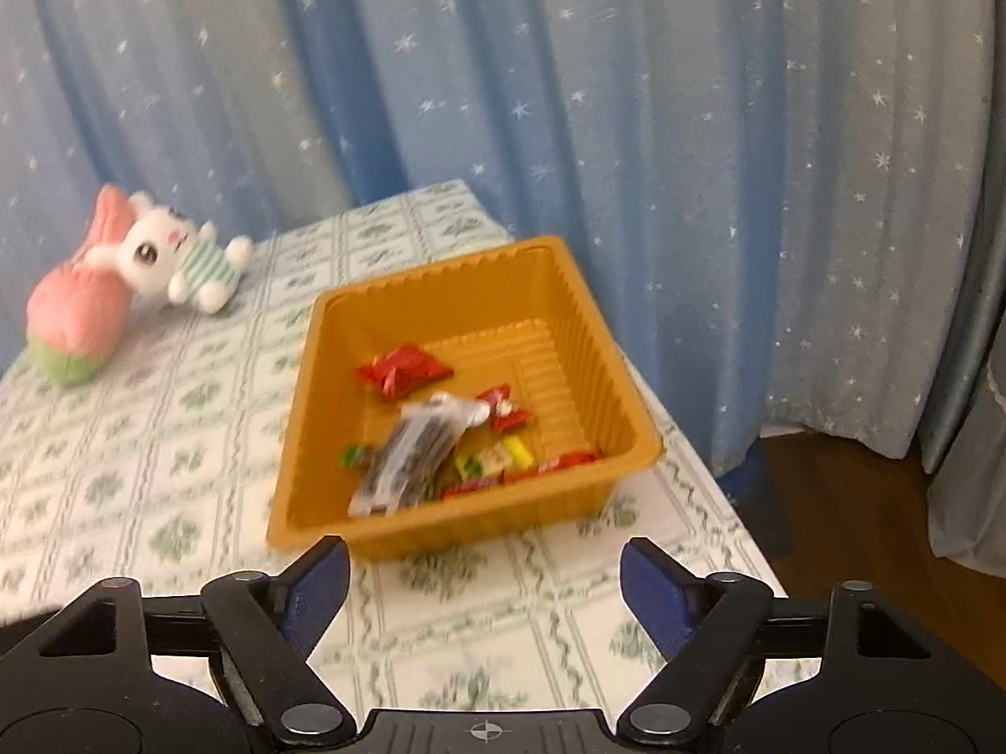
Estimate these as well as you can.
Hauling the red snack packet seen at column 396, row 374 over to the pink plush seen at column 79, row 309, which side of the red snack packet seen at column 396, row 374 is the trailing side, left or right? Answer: Right.
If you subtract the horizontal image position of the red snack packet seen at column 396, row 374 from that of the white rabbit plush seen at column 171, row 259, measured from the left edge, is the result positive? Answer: No.
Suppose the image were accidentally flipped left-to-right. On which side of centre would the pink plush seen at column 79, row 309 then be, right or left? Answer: Right.
